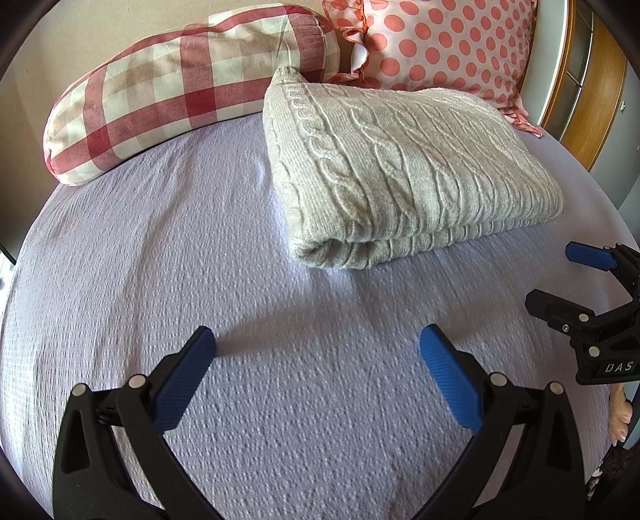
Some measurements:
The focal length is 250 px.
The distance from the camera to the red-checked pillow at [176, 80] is 16.9 centimeters.
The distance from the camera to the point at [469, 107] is 16.3 centimeters.
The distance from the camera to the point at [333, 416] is 9.3 centimeters.
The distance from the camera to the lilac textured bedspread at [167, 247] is 14.3 centimeters.
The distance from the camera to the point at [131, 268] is 13.1 centimeters.
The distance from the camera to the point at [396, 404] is 9.5 centimeters.
